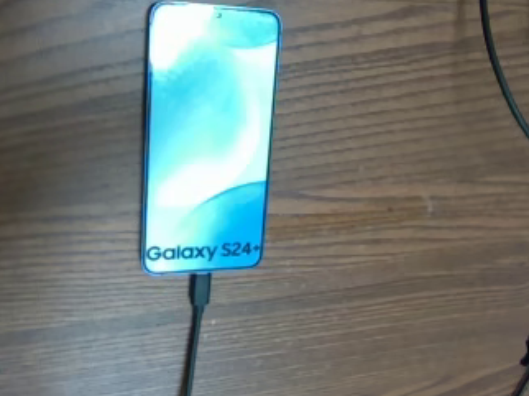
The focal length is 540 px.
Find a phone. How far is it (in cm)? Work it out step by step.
Position in the image: (211, 40)
Endpoints: (205, 272), (215, 6)
Size in the image = sqrt((215 - 205)^2 + (272 - 6)^2) = 266 px
Real size: about 15.7 cm
Distance = focal length * real size / size in the image = 540 * 15.7 / 266 = 31.9 cm
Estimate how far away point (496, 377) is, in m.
0.441
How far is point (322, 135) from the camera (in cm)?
34.2
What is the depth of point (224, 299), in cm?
34.5
